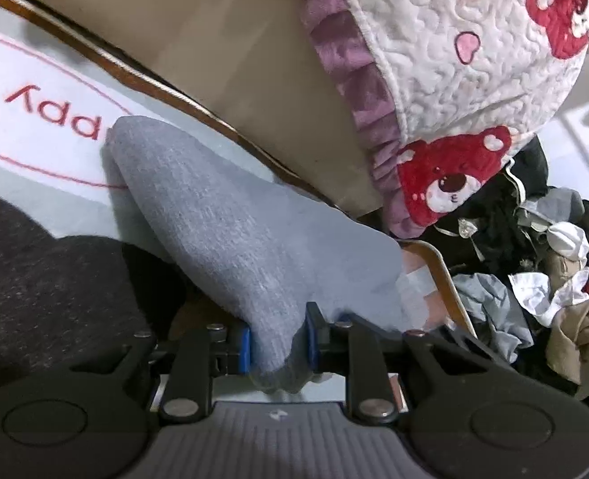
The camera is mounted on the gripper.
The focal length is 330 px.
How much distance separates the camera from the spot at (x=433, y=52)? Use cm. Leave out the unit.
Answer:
26.6
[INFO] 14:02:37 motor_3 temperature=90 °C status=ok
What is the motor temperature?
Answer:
90 °C
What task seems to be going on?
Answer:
Picking up or sorting cloth
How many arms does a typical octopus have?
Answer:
Eight
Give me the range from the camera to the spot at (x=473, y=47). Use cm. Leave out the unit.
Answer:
26.5
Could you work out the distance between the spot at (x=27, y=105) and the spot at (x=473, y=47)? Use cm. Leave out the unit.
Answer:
40.5
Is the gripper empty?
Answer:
No, it is holding a piece of grey fabric.
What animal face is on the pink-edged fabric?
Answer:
A red bear
